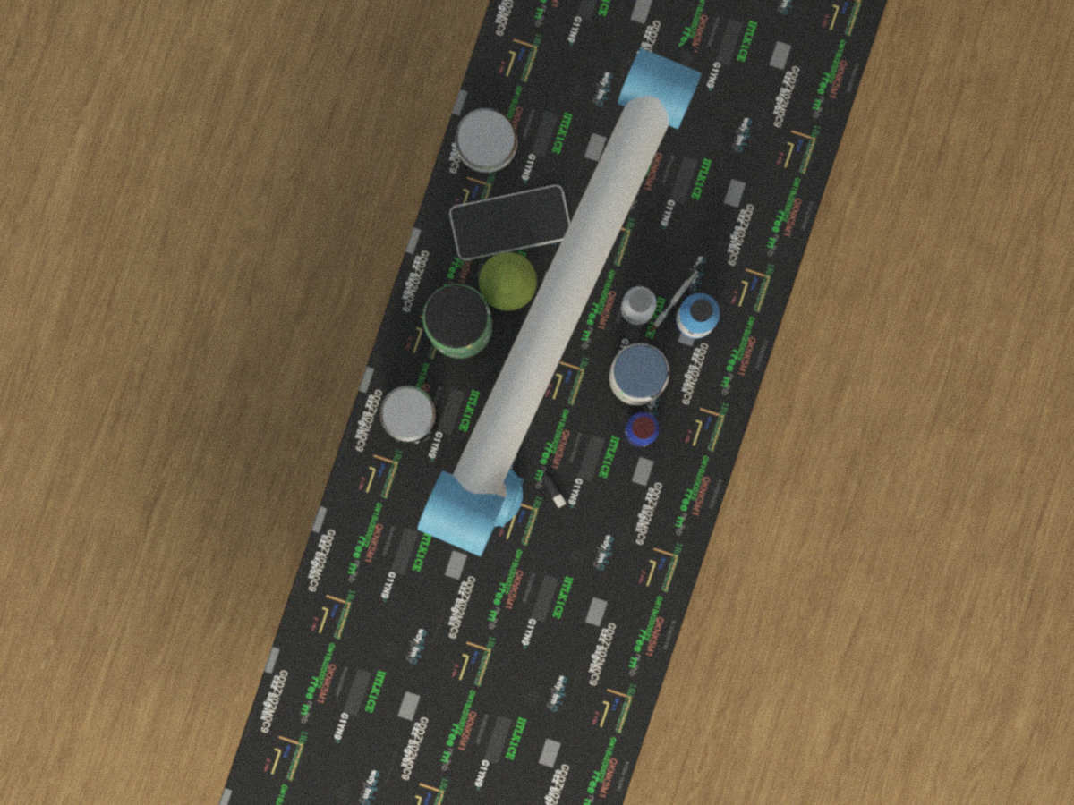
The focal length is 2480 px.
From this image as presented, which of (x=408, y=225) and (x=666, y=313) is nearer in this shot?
(x=666, y=313)

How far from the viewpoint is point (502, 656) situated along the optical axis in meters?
3.393

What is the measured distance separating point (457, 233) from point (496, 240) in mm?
54

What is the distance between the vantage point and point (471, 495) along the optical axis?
2646 mm

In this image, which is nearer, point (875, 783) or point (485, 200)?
point (485, 200)

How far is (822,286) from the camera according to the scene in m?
4.370

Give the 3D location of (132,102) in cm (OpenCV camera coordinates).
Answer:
(-71.7, -53.2, 439.2)

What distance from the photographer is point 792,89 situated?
11.270 feet

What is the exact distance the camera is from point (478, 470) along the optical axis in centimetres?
265.6

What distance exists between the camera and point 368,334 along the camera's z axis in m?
4.368

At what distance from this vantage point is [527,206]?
3.419 metres

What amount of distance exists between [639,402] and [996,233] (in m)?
1.261

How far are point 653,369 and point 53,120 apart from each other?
1.562 m

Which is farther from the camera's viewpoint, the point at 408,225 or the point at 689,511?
the point at 408,225

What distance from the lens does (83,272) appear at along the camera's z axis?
4375mm

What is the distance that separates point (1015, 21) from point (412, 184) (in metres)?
1.107

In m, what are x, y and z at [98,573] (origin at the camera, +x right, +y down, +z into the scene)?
(-0.769, 0.300, 4.346)
